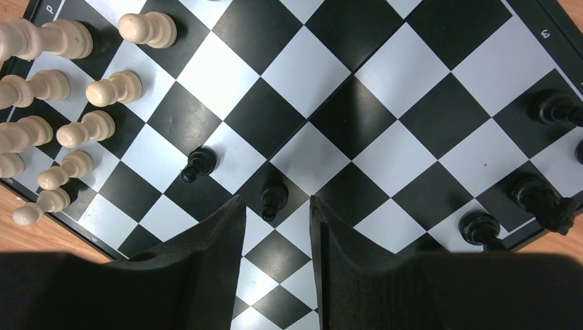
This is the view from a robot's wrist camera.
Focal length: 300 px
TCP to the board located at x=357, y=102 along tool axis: 3.7 centimeters.
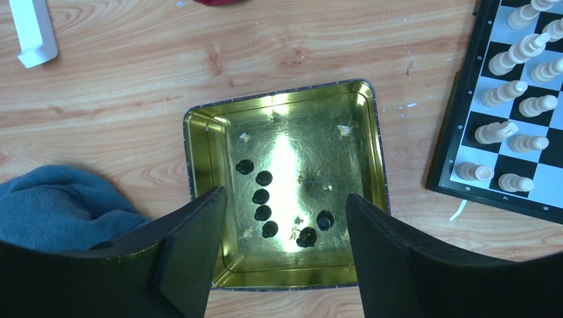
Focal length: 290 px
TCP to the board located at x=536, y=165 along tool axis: 7.6 centimeters.
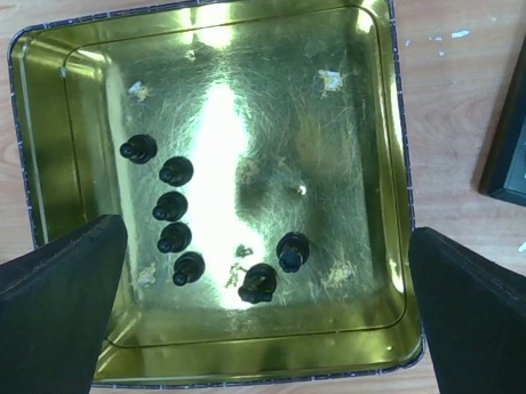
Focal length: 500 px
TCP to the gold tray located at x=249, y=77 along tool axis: 12.2 centimeters.
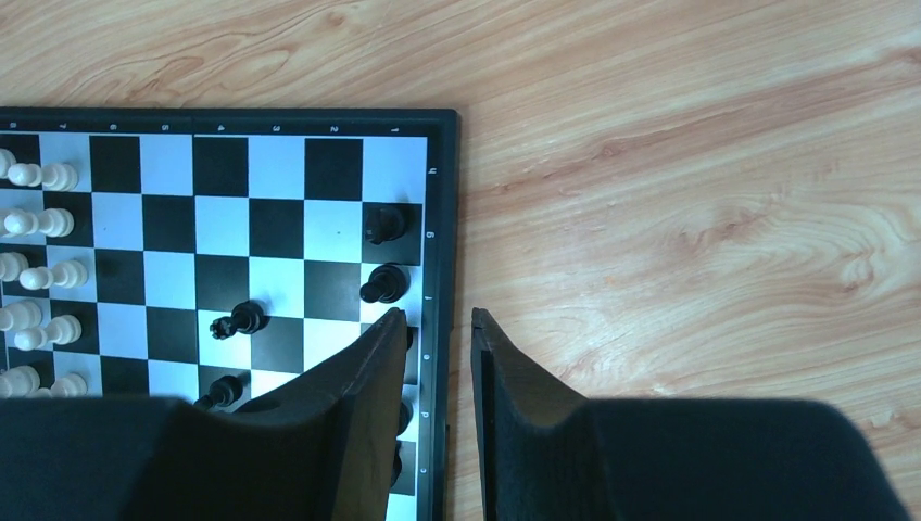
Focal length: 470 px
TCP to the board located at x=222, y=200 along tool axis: 10.3 centimeters.
